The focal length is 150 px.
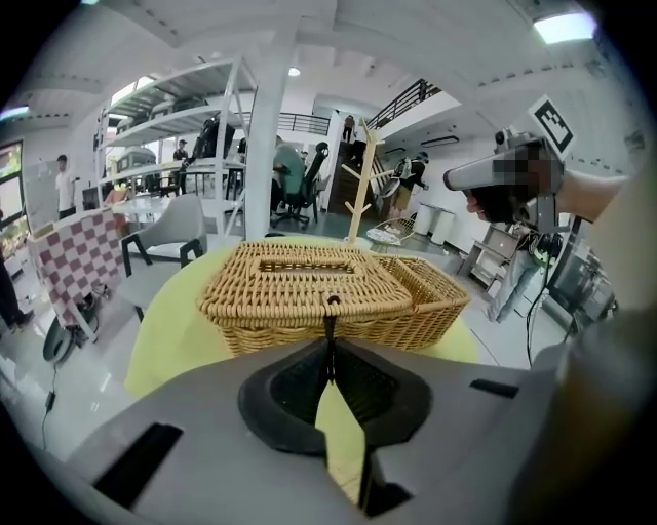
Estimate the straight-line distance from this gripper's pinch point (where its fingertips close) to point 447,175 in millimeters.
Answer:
203

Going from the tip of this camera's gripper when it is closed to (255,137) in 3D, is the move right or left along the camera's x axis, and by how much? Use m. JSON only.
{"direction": "left", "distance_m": 0.724}

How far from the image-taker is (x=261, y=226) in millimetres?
1594

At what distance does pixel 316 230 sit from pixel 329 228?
0.254 metres

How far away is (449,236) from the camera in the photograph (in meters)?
2.970

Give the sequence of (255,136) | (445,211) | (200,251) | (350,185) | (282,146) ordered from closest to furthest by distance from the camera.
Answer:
(200,251)
(255,136)
(282,146)
(445,211)
(350,185)

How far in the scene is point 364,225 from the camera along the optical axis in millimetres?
2833

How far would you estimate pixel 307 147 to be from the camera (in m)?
5.385

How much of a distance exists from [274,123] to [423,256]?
255.2 cm

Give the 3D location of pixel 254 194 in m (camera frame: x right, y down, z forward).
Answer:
(-0.779, -0.686, 1.422)

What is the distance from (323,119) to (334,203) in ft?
14.929

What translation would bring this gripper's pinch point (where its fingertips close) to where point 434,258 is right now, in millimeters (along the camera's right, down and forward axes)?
(1662, -90, 2103)

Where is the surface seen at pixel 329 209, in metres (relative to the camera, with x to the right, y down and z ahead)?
(-0.030, -1.182, 3.445)

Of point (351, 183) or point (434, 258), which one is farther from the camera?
point (351, 183)

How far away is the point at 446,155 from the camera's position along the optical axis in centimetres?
286.6

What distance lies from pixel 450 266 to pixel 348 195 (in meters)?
2.923

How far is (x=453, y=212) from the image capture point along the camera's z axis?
2.845 meters

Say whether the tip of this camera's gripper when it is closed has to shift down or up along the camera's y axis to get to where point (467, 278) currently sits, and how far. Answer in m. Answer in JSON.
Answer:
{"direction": "down", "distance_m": 0.269}

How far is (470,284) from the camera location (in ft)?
7.026

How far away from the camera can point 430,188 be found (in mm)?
3474

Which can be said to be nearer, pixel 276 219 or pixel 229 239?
pixel 229 239

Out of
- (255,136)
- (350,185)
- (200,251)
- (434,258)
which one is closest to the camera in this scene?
(200,251)

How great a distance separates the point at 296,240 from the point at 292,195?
1.508 m

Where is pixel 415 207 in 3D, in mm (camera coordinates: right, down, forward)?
(2478, -1569, 4074)

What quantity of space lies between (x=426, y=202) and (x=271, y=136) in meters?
3.999

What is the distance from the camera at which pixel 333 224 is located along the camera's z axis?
2541 mm

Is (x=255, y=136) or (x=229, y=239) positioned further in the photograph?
(x=229, y=239)
